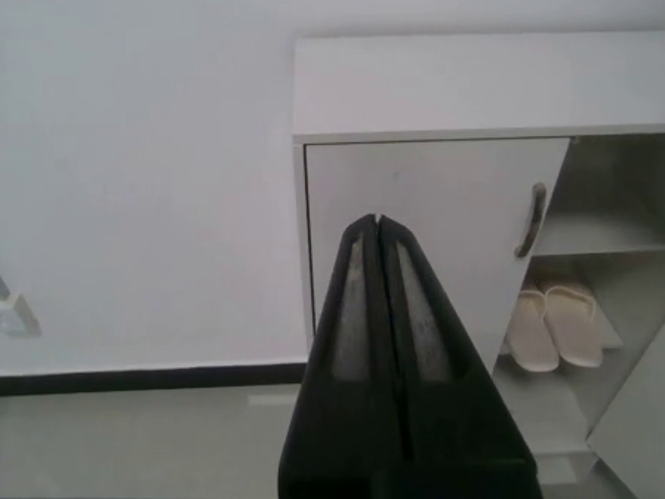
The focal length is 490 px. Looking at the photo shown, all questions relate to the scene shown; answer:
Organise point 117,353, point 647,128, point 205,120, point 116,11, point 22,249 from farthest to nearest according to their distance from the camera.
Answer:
point 117,353 → point 22,249 → point 205,120 → point 116,11 → point 647,128

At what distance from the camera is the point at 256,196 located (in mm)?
885

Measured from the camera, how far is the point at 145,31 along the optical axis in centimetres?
69.7

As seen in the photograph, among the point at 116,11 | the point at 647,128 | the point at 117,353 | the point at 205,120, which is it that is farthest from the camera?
the point at 117,353

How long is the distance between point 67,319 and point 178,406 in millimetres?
337

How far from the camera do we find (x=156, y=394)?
1.220 metres

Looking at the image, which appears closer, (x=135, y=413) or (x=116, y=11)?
(x=116, y=11)

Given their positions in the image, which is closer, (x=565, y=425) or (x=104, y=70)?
(x=104, y=70)

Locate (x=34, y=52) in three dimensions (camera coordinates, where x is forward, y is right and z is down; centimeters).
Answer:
(70.5, -43.1, -28.5)

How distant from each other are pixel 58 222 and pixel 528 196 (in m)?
0.809

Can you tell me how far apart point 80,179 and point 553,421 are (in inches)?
40.78

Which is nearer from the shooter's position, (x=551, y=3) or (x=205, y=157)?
(x=551, y=3)

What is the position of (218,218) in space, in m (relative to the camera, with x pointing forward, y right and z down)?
(0.912, -0.213, -0.058)

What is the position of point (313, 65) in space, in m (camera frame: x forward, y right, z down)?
(0.610, -0.024, -0.230)

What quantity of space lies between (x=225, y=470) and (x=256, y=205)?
622 mm

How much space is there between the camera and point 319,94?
1.762 feet

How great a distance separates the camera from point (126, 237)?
0.928 meters

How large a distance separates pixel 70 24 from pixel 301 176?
1.537 ft

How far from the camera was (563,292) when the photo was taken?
0.911m

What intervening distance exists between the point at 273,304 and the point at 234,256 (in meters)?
0.158

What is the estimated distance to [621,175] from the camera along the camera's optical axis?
85.1 centimetres

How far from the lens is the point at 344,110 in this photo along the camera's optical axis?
0.501 metres

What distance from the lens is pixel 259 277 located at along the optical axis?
40.11 inches
